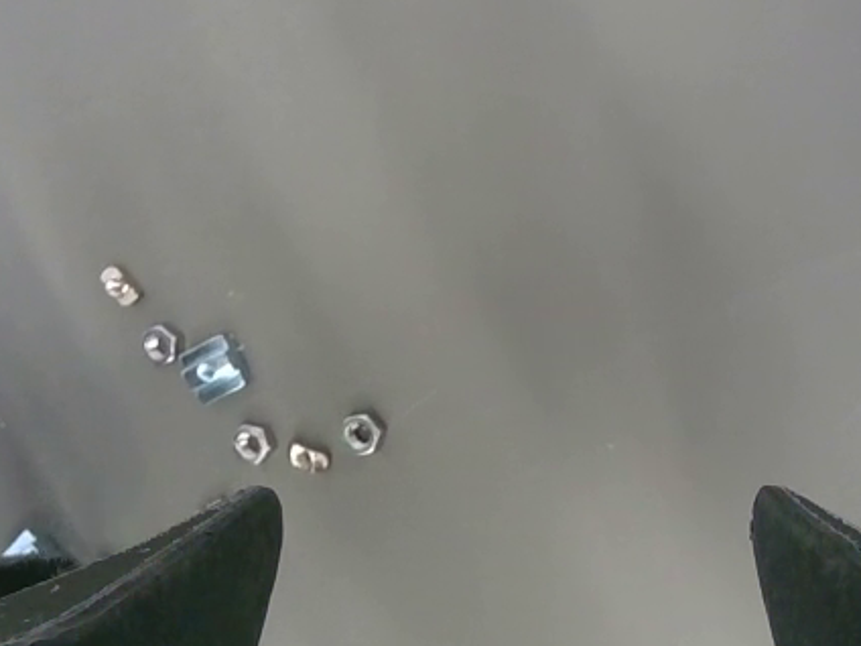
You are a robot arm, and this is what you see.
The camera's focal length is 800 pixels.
Operator: If the picture loses rows of pixels from its top, does the small nut located at column 252, row 439 outlast the hex nut located at column 161, row 342?
Robot: Yes.
Operator: Would the small nut located at column 252, row 439 have a bigger row number than the hex nut located at column 161, row 342 in an image array where row 0 is the top?
Robot: Yes.
Operator: If the wrist turned the camera toward the hex nut located at column 161, row 342, would it be turning left or right?
Robot: Left.
Operator: Holding the hex nut located at column 161, row 342 still, which way must the gripper be shifted, right or left as the camera sees it, to end up at the hex nut located at column 161, row 342?
Robot: Left.
